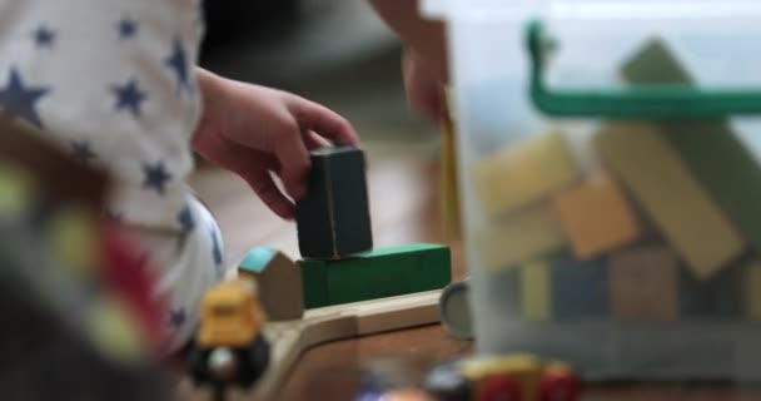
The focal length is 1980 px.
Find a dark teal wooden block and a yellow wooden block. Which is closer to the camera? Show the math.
Dark teal wooden block: pixel (334, 206), depth ~ 108.0 cm
Yellow wooden block: pixel (671, 196), depth ~ 90.0 cm
Depths: 90.0 < 108.0
Closer: yellow wooden block
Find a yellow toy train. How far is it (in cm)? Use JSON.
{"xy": [229, 336], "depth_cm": 88.4}
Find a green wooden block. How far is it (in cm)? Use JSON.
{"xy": [707, 145], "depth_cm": 89.7}
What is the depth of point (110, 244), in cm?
73.2
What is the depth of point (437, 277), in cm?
111.8
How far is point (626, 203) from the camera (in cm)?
90.5
